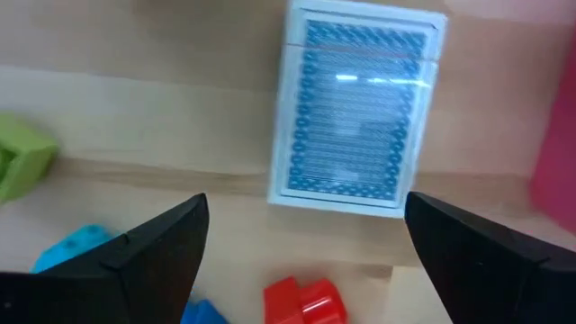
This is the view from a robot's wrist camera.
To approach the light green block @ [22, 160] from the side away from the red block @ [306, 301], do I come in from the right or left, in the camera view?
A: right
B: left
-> B
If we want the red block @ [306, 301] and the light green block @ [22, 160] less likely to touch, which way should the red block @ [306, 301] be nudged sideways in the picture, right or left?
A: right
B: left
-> A
